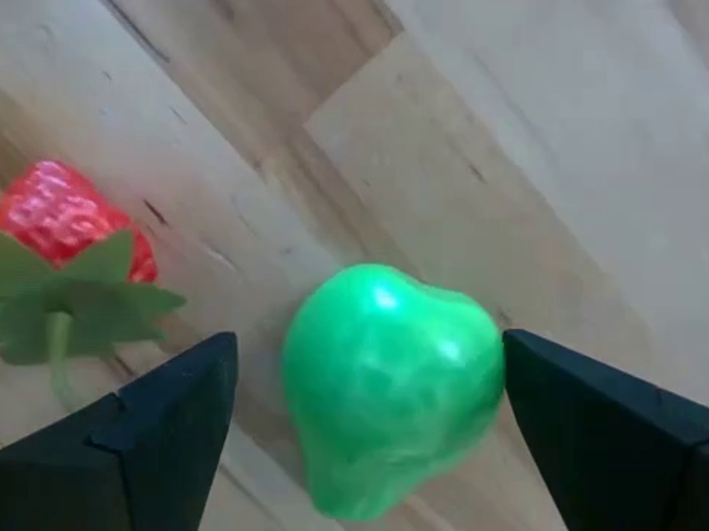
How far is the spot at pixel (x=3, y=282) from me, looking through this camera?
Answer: It's 7.5 centimeters away.
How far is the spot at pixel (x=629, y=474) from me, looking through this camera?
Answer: It's 7.0 centimeters away.
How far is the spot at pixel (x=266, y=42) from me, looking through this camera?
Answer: It's 10.2 centimeters away.
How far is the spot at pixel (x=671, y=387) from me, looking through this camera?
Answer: It's 12.2 centimeters away.
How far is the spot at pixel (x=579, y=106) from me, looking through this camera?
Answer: It's 10.9 centimeters away.
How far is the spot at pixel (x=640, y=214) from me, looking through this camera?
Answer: It's 11.4 centimeters away.
